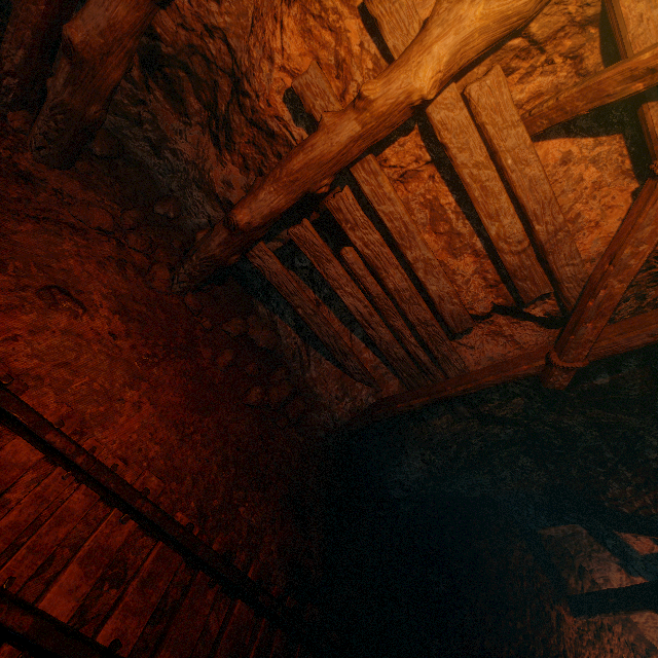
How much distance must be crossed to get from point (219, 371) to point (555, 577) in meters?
6.72

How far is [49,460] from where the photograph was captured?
7.09ft

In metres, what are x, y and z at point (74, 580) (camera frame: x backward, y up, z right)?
(-1.97, -1.51, -1.53)

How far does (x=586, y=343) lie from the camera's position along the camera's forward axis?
2.70 meters

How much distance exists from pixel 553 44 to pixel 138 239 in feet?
12.2

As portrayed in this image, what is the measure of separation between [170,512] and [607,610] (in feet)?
21.9

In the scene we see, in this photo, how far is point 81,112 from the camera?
8.96ft

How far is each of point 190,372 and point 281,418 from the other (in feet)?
3.99

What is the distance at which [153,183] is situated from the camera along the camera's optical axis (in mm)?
3918

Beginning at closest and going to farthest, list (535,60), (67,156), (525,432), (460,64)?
(460,64)
(535,60)
(67,156)
(525,432)

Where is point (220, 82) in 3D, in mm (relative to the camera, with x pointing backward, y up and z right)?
(-3066, 2295, -1011)

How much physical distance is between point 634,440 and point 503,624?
9.78 feet

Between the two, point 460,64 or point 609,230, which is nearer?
point 460,64

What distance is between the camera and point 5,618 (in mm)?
1666

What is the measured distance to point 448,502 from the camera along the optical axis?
5410 millimetres

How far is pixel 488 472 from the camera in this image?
16.9 ft

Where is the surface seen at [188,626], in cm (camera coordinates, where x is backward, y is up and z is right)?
(-231, -209, -99)

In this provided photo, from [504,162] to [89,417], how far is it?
11.8ft

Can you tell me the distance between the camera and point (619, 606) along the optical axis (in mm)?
4930

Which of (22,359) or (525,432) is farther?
(525,432)

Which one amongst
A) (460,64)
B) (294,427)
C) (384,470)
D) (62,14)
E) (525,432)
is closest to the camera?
(460,64)

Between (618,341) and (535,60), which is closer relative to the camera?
(535,60)

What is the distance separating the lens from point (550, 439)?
441 centimetres
